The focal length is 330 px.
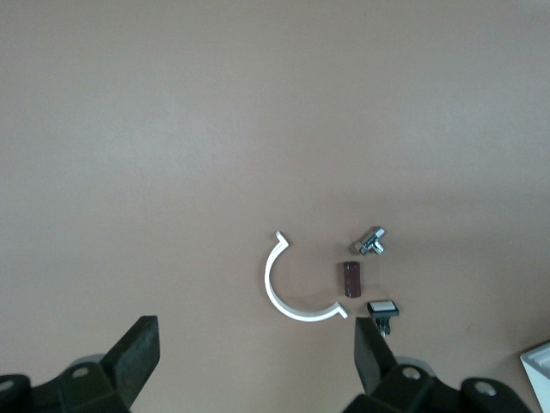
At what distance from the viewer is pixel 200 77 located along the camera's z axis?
0.577m

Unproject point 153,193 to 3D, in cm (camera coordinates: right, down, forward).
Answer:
(-22.5, -3.1, 60.3)

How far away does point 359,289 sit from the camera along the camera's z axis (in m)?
0.604

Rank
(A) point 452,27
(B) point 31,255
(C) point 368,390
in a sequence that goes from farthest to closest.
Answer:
(B) point 31,255, (A) point 452,27, (C) point 368,390

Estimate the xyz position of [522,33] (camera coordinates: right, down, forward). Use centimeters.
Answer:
(41.8, -30.3, 56.7)

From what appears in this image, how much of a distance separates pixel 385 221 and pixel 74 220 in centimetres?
57.2

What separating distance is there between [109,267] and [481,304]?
708 millimetres

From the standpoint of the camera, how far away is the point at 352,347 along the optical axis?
641mm

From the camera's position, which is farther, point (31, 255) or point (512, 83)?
point (31, 255)

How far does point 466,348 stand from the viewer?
0.641 metres

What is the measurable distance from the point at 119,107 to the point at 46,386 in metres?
0.570

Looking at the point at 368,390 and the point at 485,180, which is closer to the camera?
the point at 368,390

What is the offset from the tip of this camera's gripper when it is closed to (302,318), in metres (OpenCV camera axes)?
(0.057, 0.138, 0.449)

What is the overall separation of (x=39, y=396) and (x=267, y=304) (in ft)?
1.787

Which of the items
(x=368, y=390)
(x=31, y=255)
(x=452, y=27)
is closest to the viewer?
(x=368, y=390)

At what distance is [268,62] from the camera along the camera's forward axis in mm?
573

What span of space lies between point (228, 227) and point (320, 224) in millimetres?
170

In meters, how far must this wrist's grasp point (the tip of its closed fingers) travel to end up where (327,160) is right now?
0.467

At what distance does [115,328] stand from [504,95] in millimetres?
831

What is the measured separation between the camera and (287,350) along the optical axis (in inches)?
25.28

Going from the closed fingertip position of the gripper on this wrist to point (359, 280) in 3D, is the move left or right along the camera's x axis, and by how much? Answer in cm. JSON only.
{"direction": "right", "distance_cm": 15.9}

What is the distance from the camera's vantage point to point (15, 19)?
56.5cm

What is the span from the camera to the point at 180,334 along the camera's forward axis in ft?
2.095

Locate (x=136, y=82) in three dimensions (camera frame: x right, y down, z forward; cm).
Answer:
(-24.7, -22.3, 57.8)

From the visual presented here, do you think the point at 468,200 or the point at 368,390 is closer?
the point at 368,390

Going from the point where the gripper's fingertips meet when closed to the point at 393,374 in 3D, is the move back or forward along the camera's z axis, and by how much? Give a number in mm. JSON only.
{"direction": "back", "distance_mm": 56}

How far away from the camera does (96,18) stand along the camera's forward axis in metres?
0.565
